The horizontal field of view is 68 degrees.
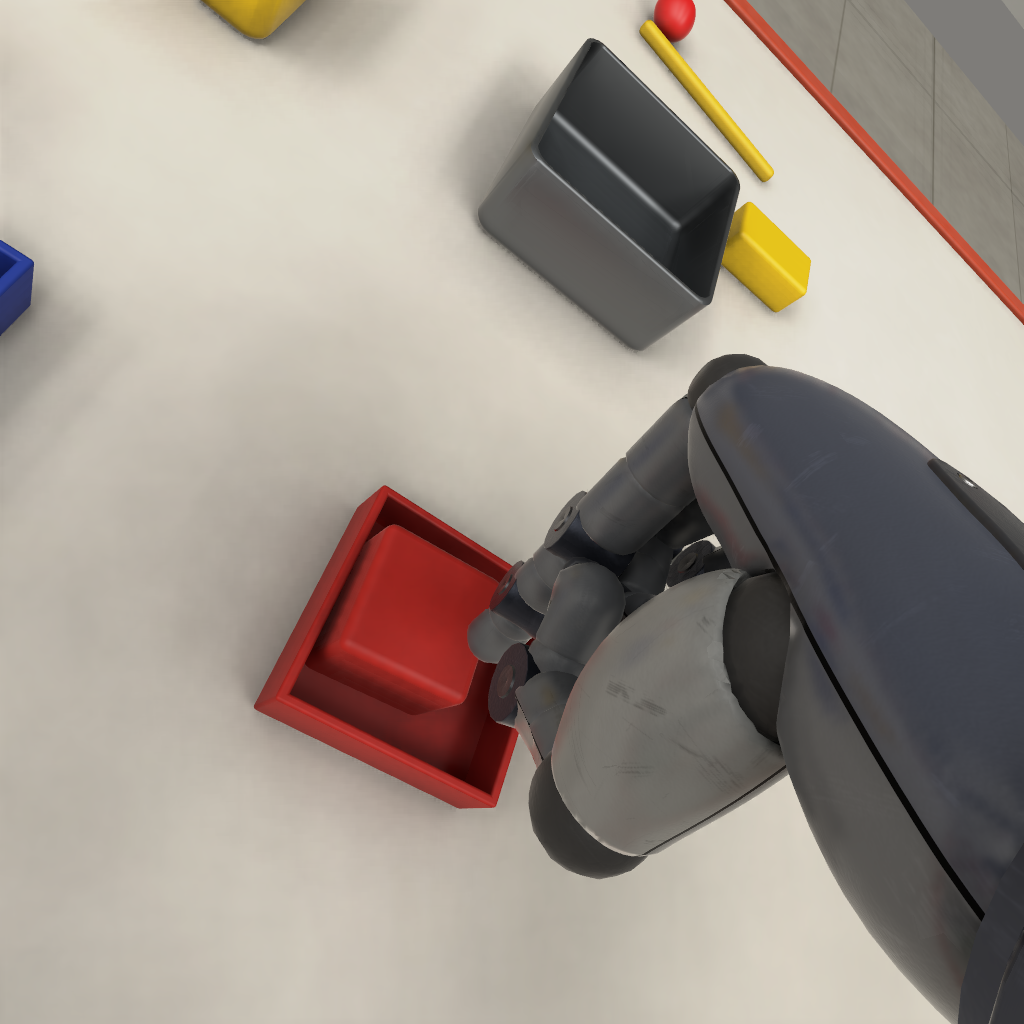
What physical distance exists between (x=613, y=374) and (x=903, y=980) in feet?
0.941

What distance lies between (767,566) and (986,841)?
1.61 inches

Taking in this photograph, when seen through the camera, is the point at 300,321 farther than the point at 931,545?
Yes

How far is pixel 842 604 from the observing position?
8.5cm

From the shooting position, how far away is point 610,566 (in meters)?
0.164

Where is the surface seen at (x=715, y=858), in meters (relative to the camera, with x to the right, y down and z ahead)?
(0.077, 0.130, 0.285)

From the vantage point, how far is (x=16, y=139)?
0.745ft

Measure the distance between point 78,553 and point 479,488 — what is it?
0.131 meters

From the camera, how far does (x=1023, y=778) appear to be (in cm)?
6.6

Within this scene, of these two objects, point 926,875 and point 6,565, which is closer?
point 926,875

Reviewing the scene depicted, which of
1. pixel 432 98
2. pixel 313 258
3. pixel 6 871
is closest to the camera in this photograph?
pixel 6 871

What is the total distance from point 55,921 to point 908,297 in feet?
1.957

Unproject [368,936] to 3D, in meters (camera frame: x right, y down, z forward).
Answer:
(-0.040, 0.117, 0.209)

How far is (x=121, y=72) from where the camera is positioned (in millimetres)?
254

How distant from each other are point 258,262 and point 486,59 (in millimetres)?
186

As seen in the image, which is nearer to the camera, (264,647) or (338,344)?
(264,647)

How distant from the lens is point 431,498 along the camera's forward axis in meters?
0.267

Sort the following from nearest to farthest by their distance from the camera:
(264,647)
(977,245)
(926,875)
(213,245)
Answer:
1. (926,875)
2. (264,647)
3. (213,245)
4. (977,245)

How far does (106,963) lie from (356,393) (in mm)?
175

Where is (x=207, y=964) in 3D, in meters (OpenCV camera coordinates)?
(-0.075, 0.112, 0.187)

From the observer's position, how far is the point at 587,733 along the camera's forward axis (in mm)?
109

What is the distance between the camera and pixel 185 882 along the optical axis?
19.0cm

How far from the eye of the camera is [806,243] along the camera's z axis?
48.7 cm
